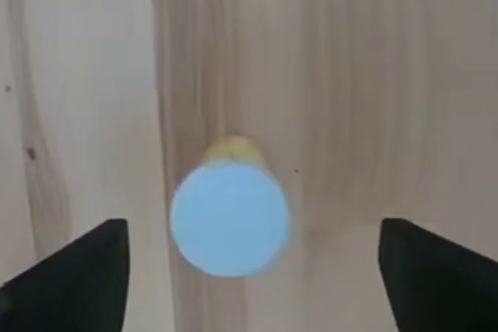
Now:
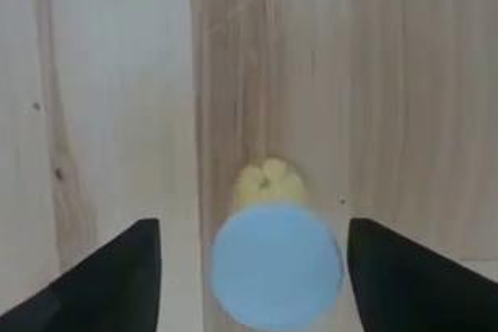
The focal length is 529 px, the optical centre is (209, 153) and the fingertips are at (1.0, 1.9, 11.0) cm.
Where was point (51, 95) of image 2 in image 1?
[22, 78]
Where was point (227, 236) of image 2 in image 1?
[186, 191]
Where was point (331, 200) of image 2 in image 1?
[287, 170]
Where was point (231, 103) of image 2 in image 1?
[192, 83]
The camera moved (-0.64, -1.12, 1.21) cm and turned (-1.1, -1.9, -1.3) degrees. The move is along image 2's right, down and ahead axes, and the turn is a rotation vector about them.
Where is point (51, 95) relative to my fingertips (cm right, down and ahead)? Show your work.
Match in image 1: (22, 78)
Lens distortion: small
Corrected for the turn = (22, 78) rotated by (1.1, 1.9, 1.3) degrees = (43, 64)
Parallax in y = 64 - 95 = -31 px
Pixels from centre = 64 - 153 = -89 px
Depth = (focal length × move down - pixels from centre × move ahead) / parallax = (529 × (-1.12) - (-89) × 1.21) / (-31) = (-592.48 - (-107.69)) / (-31) = -484.79 / (-31) = 15.6 cm
Right of the camera = (x - centre x) × depth / focal length = (51 - 209) × 15.6 / 529 = -4.7 cm
Down from the camera = (y - centre y) × depth / focal length = (95 - 153) × 15.6 / 529 = -1.7 cm
Offset = (right, down, depth) - fingertips = (-4.7, -1.7, 15.6) - (1.0, 1.9, 11.0) = (-5.7, -3.6, 4.6) cm
Between the fingers? no
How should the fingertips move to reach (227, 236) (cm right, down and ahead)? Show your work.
Match in image 1: (186, 191)
Lens distortion: small
Corrected for the turn = (186, 191) rotated by (1.1, 1.9, 1.3) degrees = (203, 180)
Parallax in y = 180 - 236 = -56 px
Pixels from centre = 180 - 153 = 27 px
Depth = (focal length × move down - pixels from centre × move ahead) / parallax = (529 × (-1.12) - 27 × 1.21) / (-56) = (-592.48 - 32.67) / (-56) = -625.15 / (-56) = 11.2 cm
Right of the camera = (x - centre x) × depth / focal length = (227 - 209) × 11.2 / 529 = 0.4 cm
Down from the camera = (y - centre y) × depth / focal length = (236 - 153) × 11.2 / 529 = 1.8 cm
Offset = (right, down, depth) - fingertips = (0.4, 1.8, 11.2) - (1.0, 1.9, 11.0) = (-0.6, -0.1, 0.2) cm
Between the fingers? yes
